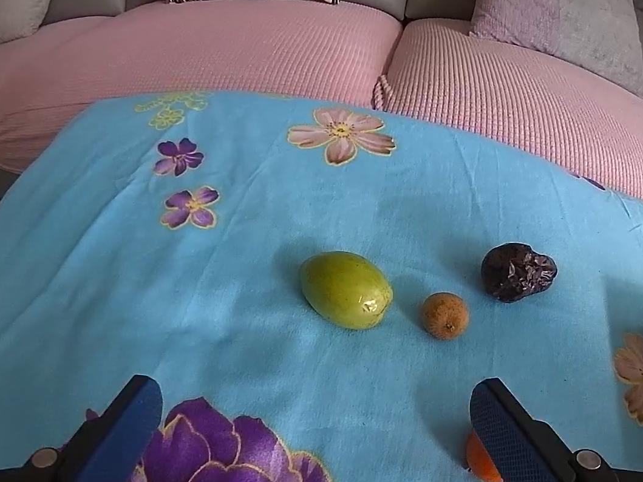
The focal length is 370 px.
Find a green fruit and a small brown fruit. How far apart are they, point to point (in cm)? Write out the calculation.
Green fruit: pixel (347, 289), depth ≈ 18.4 cm
Small brown fruit: pixel (445, 315), depth ≈ 18.6 cm
Difference in the image plane ≈ 5.4 cm
Depth difference = 18.6 - 18.4 = 0.2 cm
Straight-line distance = sqrt(difference in the image plane^2 + depth difference^2) = sqrt(5.4^2 + 0.2^2) = 5.4 cm
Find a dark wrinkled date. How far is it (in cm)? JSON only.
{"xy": [518, 273], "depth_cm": 19.0}
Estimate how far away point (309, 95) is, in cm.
39.2
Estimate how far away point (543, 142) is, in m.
0.338
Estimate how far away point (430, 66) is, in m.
0.435
